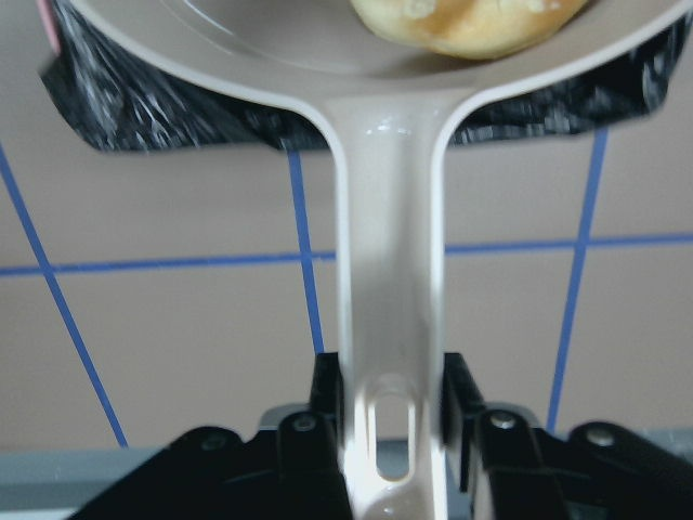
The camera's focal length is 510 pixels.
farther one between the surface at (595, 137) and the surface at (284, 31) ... The surface at (595, 137).
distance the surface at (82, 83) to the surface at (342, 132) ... 19cm.
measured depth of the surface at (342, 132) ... 15cm.
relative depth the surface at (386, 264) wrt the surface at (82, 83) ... -12cm.
